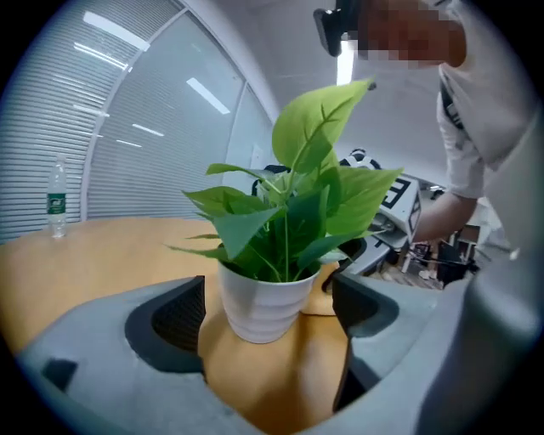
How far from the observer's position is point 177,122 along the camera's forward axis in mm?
653

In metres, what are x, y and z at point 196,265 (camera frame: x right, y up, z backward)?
(-0.171, -0.112, -0.251)

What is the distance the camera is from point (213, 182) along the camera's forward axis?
44.88 inches

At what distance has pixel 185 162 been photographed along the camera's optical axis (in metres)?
0.82

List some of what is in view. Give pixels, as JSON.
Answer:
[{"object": "white ribbed flower pot", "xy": [264, 297]}, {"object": "water bottle", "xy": [55, 200]}]

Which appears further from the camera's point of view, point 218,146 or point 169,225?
point 218,146

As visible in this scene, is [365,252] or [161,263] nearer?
[365,252]

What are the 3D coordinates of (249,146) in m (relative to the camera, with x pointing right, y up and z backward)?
(-0.325, 0.939, -1.604)

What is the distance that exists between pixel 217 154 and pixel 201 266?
1.17m

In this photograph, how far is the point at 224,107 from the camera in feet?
3.33

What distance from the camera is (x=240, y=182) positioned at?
1.57 metres

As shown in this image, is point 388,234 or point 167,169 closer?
point 388,234

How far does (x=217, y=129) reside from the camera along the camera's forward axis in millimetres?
1016

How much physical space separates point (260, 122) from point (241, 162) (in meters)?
0.84

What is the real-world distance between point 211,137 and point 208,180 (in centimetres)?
39.8

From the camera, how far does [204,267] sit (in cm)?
25.4

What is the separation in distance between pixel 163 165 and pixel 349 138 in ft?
11.95

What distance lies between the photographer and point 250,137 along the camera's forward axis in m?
1.58
